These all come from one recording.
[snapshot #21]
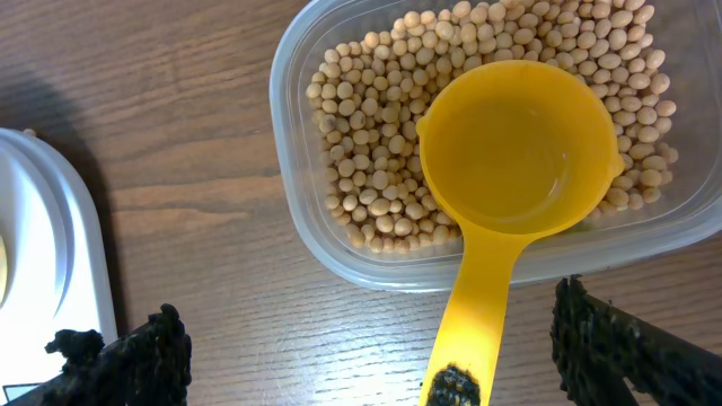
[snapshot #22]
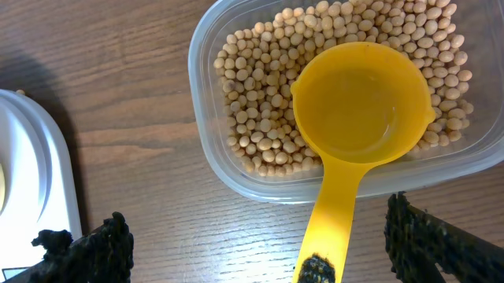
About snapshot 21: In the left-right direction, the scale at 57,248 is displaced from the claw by 17.2 centimetres to the left.
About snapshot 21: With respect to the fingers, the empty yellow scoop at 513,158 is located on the right.
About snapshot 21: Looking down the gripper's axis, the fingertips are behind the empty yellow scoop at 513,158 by 6.9 centimetres.
